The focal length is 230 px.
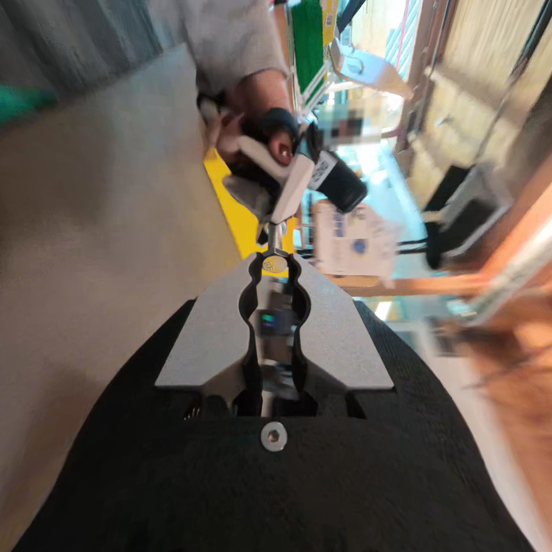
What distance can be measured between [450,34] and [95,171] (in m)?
6.840

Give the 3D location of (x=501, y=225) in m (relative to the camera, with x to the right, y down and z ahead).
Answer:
(2.520, -0.566, 2.584)

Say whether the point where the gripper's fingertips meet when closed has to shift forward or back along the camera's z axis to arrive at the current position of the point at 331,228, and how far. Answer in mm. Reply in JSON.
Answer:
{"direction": "forward", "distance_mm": 697}

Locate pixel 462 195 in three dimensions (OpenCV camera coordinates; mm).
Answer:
(677, -291, 841)

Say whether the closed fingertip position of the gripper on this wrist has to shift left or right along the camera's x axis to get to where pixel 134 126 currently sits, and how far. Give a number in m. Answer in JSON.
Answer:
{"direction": "left", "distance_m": 0.130}

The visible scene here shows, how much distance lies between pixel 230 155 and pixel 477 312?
3591 mm

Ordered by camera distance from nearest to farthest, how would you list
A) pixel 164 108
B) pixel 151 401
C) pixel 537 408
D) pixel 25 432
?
pixel 151 401 < pixel 25 432 < pixel 164 108 < pixel 537 408

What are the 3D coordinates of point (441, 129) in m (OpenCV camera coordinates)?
(3.454, -3.052, 4.834)

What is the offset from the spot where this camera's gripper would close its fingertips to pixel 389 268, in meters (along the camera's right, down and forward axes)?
(0.483, -0.020, 0.830)

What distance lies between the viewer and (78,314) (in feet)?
0.518

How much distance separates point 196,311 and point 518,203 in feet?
11.258

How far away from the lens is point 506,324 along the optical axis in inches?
130.89

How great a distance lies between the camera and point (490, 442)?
300.2cm

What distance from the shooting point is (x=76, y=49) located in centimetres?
84.1

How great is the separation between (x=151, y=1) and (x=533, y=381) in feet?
15.103

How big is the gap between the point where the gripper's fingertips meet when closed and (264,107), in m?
0.140

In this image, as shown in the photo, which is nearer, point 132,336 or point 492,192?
point 132,336

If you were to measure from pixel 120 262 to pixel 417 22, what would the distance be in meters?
6.962

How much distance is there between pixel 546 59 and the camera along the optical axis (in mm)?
2571

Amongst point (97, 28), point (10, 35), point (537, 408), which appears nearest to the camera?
point (10, 35)

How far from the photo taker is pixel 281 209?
6.10 inches

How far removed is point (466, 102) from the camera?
396.8cm

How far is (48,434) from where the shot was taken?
5.45 inches

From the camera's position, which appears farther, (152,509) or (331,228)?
(331,228)

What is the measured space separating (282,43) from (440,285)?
334.4cm

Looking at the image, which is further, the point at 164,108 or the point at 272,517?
the point at 164,108

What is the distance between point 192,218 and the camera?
30.5 centimetres
